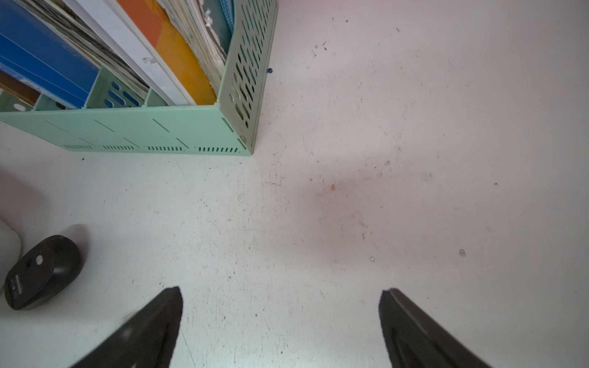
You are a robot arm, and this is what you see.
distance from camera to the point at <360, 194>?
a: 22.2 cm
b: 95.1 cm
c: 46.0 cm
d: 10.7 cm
a
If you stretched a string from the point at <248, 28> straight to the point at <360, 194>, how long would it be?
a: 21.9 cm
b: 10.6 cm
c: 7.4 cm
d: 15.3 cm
a
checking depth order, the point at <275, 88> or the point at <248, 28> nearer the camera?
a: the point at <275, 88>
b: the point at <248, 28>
b
